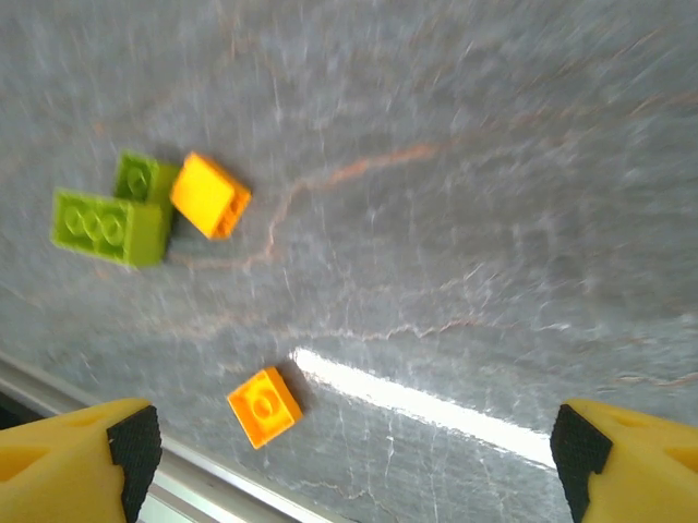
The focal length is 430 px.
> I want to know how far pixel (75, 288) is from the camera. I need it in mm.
approximately 307 millimeters
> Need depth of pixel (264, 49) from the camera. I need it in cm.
approximately 23.7 centimeters
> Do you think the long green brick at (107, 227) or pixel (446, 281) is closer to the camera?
pixel (446, 281)
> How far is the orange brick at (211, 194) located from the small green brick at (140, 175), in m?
approximately 0.051 meters
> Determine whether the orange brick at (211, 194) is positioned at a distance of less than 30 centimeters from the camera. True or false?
true
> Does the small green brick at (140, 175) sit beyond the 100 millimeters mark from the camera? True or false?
true
